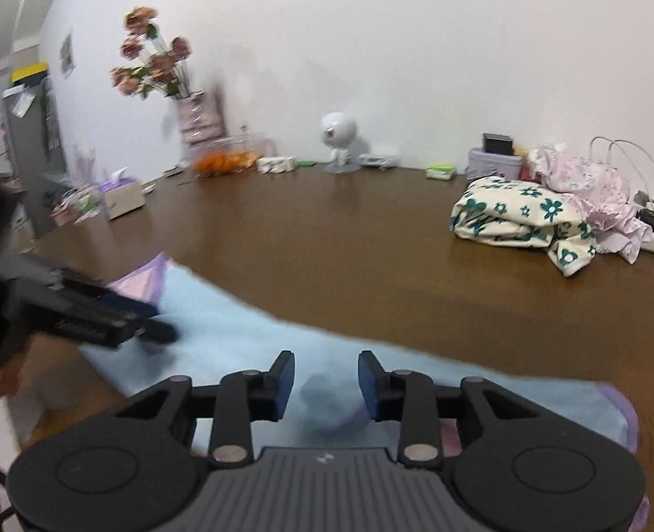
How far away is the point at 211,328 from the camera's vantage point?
0.261 m

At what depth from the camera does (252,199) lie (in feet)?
1.936

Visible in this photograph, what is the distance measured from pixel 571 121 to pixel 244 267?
0.629 m

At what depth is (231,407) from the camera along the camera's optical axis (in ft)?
0.230

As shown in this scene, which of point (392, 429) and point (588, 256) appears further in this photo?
point (588, 256)

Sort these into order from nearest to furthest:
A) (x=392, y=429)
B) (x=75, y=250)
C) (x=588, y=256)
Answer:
1. (x=392, y=429)
2. (x=588, y=256)
3. (x=75, y=250)

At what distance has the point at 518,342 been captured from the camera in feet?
0.726

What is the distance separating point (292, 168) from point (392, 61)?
34.4 centimetres

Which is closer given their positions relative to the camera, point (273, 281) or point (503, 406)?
point (503, 406)

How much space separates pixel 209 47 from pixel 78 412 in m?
1.045

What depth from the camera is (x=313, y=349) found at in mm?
230

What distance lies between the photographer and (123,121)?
130.8cm

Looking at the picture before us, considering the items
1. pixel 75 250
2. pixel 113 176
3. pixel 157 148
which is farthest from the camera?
pixel 157 148

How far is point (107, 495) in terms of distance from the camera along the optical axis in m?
0.036

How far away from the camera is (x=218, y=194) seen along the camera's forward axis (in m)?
0.652

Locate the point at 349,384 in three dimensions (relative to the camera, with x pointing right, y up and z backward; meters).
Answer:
(0.015, -0.076, -0.200)

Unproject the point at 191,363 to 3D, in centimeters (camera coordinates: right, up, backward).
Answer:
(-10.6, -7.5, -22.9)

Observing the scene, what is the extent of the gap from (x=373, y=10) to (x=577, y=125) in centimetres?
48.4

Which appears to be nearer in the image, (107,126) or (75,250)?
(75,250)

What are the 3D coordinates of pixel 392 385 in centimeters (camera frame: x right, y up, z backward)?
(2.0, -3.6, -9.2)

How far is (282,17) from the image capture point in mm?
663

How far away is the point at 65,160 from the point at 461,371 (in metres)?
3.315

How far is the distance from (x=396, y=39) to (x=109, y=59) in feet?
5.062
